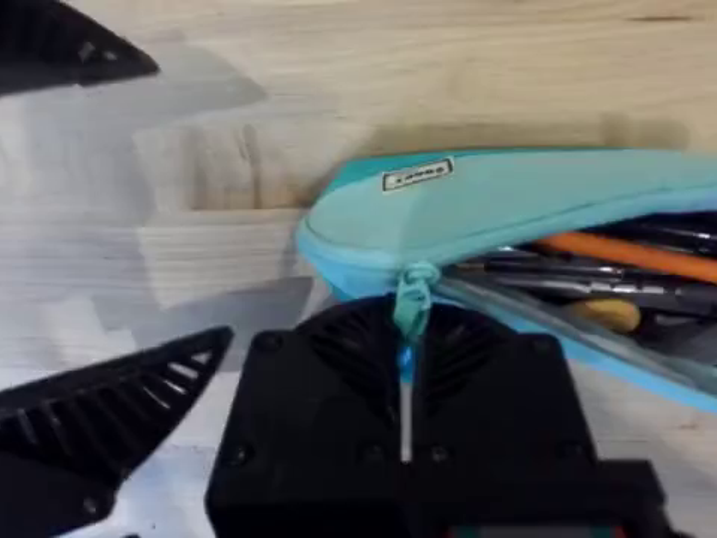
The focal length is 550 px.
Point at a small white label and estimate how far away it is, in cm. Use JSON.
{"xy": [402, 178], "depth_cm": 22.4}
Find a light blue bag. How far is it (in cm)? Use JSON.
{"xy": [416, 211], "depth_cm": 21.0}
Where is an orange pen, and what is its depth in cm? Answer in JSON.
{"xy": [581, 244], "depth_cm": 23.9}
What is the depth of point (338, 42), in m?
0.29
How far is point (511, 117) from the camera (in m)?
0.28
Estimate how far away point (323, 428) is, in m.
0.13
